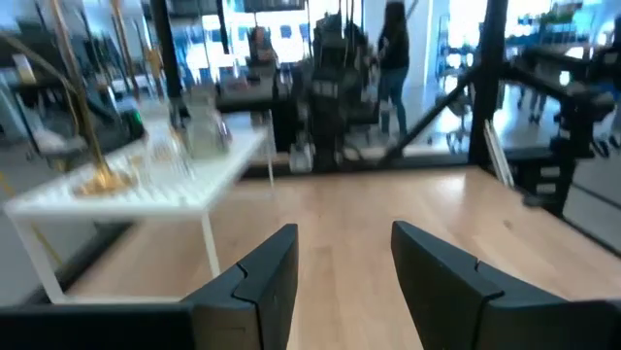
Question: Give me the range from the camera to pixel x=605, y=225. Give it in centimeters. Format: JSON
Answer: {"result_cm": 201.9}

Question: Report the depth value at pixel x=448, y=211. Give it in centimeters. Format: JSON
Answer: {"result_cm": 54.6}

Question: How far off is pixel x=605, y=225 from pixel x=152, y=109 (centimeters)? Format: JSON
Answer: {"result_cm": 269.5}

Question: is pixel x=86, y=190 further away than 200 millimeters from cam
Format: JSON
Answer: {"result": true}

